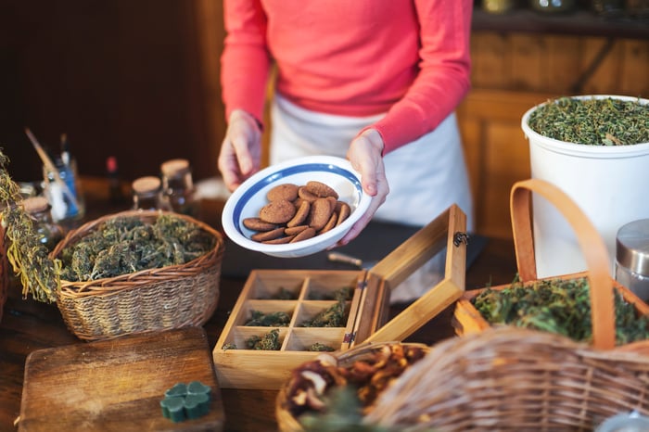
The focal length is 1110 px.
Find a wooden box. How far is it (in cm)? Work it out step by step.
Pixel: (355, 307)
Opposite edges: (214, 361), (464, 249)
Apparent size = √((464 - 214)² + (361 - 249)²) = 274 px
Real size ≈ 36.8 cm
Distance = focal length × real size / apparent size = 1110 × 36.8 / 274 = 149.1 cm
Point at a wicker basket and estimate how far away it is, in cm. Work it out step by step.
Pixel: (141, 292)
Opposite edges: (57, 305), (219, 277)
Apparent size = √((219 - 57)² + (305 - 277)²) = 164 px
Real size ≈ 22.1 cm
Distance = focal length × real size / apparent size = 1110 × 22.1 / 164 = 149.6 cm
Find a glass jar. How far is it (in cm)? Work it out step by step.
Pixel: (180, 187)
Opposite edges: (171, 159), (193, 217)
Apparent size = √((193 - 171)² + (217 - 159)²) = 62 px
Real size ≈ 10.3 cm
Distance = focal length × real size / apparent size = 1110 × 10.3 / 62 = 184.4 cm
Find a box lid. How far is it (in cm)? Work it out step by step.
Pixel: (403, 269)
Opposite edges: (351, 345), (464, 215)
Apparent size = √((464 - 351)² + (345 - 215)²) = 172 px
Real size ≈ 23.1 cm
Distance = focal length × real size / apparent size = 1110 × 23.1 / 172 = 149.1 cm
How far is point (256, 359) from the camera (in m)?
1.425
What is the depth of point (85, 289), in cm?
148.1
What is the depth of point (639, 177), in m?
1.407
